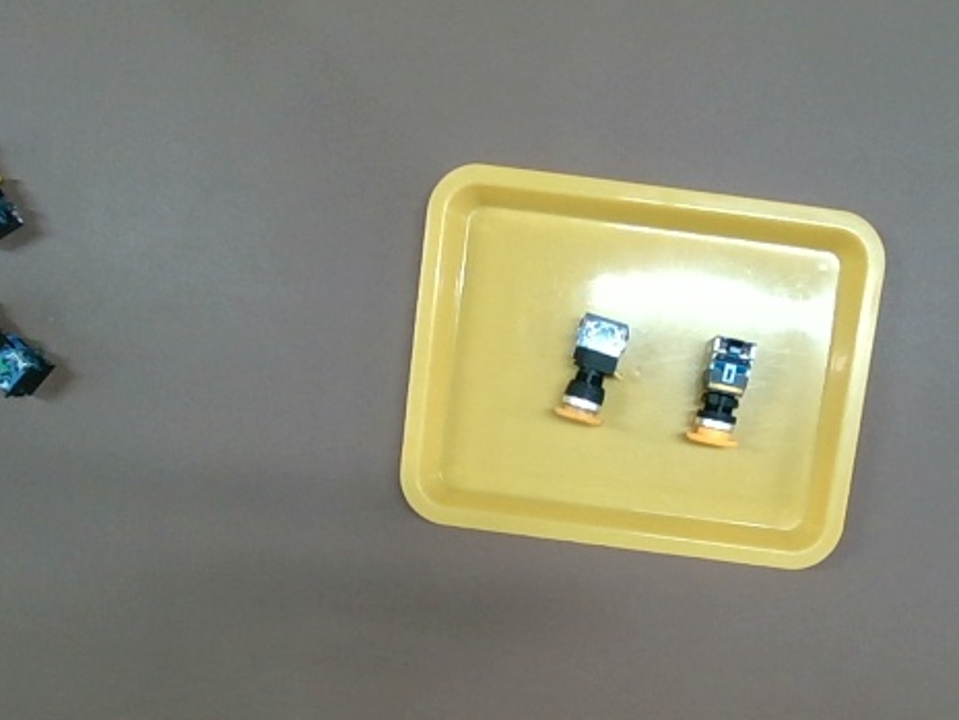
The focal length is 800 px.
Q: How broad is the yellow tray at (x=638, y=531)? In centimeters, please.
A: 33.5 cm.
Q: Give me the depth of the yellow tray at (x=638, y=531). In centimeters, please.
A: 60.2 cm.
